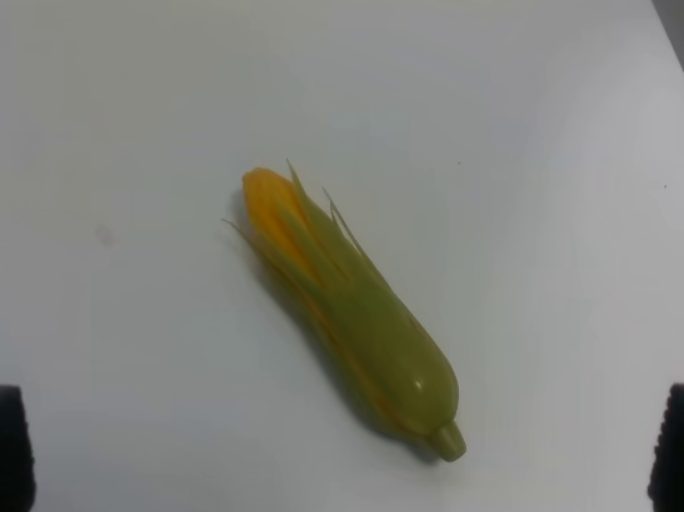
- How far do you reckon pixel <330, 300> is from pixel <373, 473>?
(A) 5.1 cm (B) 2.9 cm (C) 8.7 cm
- C
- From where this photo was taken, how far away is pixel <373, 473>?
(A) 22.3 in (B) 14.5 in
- B
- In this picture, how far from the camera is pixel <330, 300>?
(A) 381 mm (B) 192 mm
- A
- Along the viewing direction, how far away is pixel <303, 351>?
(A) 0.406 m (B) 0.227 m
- A
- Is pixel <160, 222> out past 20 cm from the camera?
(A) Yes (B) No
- A
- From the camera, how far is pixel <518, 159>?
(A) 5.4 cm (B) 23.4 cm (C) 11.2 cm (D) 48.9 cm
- D
